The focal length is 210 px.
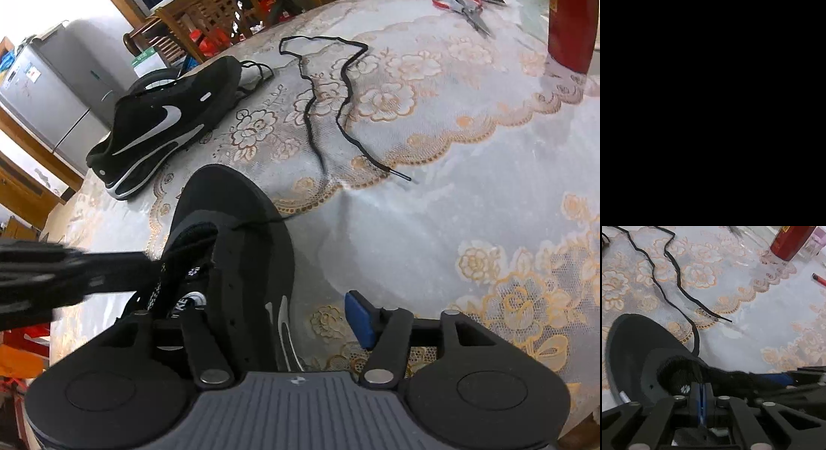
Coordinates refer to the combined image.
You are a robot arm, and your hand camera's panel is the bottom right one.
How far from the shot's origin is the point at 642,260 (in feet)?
1.191

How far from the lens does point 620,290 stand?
311 mm

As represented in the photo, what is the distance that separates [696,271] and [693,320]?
0.398 ft

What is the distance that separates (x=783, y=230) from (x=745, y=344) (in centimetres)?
37.1

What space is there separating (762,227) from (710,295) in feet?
1.460

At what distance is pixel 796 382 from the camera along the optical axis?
0.218 metres

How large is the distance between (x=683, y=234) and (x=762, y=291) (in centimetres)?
23.1

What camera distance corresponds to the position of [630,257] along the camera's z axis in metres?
0.356

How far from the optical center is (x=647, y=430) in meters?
0.067

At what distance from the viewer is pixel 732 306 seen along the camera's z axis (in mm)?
381

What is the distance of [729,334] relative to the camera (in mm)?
345

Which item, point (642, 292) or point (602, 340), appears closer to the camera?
point (602, 340)

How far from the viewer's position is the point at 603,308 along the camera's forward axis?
0.283 meters

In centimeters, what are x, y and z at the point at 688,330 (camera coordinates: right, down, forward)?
(-3.9, -1.1, 32.0)

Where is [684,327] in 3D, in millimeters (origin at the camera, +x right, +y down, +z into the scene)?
(-46, -16, 320)

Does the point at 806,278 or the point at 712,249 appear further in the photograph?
the point at 806,278

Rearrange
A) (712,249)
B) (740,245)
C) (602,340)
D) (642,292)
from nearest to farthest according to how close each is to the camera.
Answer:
(602,340) → (642,292) → (712,249) → (740,245)
